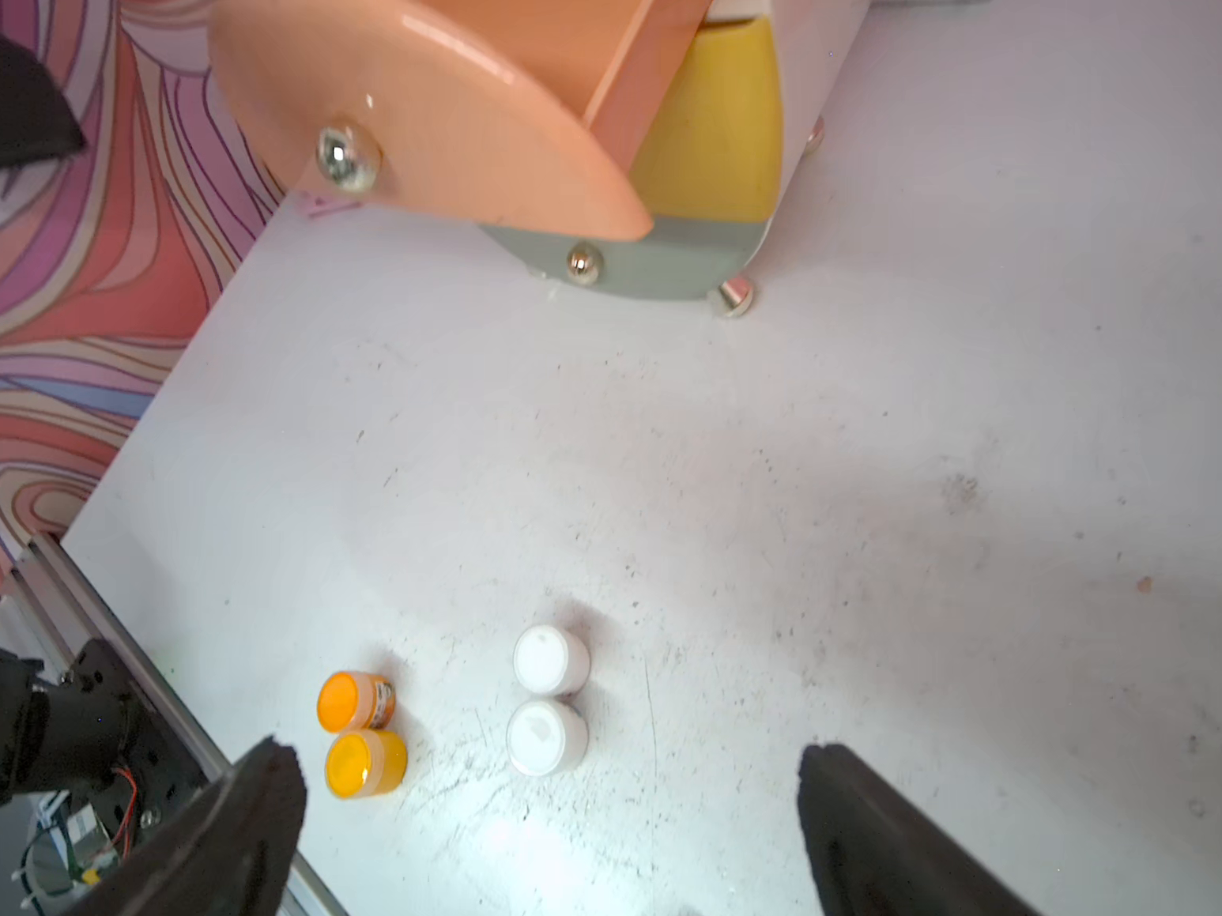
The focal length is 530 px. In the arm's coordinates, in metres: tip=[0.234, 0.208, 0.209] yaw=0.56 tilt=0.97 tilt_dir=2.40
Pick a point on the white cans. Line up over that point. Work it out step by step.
White cans: at (548, 699)
Going straight down, the gripper lands at: (708, 763)
Error right in the picture ≈ -0.076 m
Error up in the picture ≈ 0.028 m
Picture right, in the arm's axes = (cos(yaw), sin(yaw)) = (cos(0.56), sin(0.56)) = (0.847, 0.531)
Picture up, in the arm's axes = (-sin(yaw), cos(yaw)) = (-0.531, 0.847)
Move = error right * picture right + error up * picture up = -0.076 * (0.847, 0.531) + 0.028 * (-0.531, 0.847) = (-0.079, -0.017) m
New position = tip + move = (0.234, 0.208) + (-0.079, -0.017) = (0.155, 0.191) m
Length of the move = sqrt((-0.079)^2 + (-0.017)^2) = 0.081 m
Lined up before moving (within 0.02 m)? 0.081 >= 0.02, so no
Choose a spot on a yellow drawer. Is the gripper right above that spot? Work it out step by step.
Yellow drawer: at (712, 139)
Going straight down, the gripper lands at: (708, 763)
Error right in the picture ≈ 0.045 m
Error up in the picture ≈ 0.219 m
Picture right, in the arm's axes = (cos(yaw), sin(yaw)) = (cos(0.56), sin(0.56)) = (0.847, 0.531)
Picture up, in the arm's axes = (-sin(yaw), cos(yaw)) = (-0.531, 0.847)
Move = error right * picture right + error up * picture up = 0.045 * (0.847, 0.531) + 0.219 * (-0.531, 0.847) = (-0.078, 0.209) m
New position = tip + move = (0.234, 0.208) + (-0.078, 0.209) = (0.156, 0.417) m
Length of the move = sqrt((-0.078)^2 + 0.209^2) = 0.223 m
Lined up (within 0.02 m)? 0.223 >= 0.02, so no
